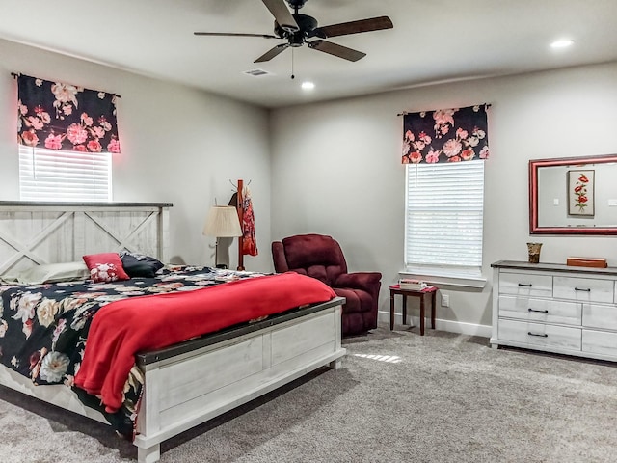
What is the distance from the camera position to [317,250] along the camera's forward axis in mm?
5492

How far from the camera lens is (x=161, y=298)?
9.49ft

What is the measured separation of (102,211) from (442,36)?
3307mm

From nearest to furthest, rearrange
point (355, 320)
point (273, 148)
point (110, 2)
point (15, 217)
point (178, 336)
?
point (178, 336) → point (110, 2) → point (15, 217) → point (355, 320) → point (273, 148)

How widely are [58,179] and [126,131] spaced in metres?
0.83

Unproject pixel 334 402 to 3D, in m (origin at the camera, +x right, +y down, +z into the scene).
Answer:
(0.17, 1.14, 3.25)

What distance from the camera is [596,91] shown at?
4438mm

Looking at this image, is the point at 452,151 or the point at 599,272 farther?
the point at 452,151

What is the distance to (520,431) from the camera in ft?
9.33

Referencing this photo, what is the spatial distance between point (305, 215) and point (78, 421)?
3855mm

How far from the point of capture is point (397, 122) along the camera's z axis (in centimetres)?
554

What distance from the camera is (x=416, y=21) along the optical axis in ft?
11.5

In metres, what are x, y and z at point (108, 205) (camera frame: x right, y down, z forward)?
(-1.85, -0.24, 4.50)

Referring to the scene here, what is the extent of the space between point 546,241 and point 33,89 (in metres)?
4.79

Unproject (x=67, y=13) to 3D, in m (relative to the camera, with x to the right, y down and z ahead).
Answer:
(-1.65, -1.49, 3.33)

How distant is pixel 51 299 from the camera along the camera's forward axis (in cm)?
301

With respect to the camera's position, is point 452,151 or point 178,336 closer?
point 178,336

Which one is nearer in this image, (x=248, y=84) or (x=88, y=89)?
(x=88, y=89)

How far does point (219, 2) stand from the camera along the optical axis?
3166mm

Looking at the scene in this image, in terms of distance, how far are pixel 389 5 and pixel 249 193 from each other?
3.24m

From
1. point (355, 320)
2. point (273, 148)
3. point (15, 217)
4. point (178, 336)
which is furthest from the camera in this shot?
point (273, 148)

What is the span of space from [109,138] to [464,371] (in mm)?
3751

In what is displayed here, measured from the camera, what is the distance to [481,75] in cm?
489
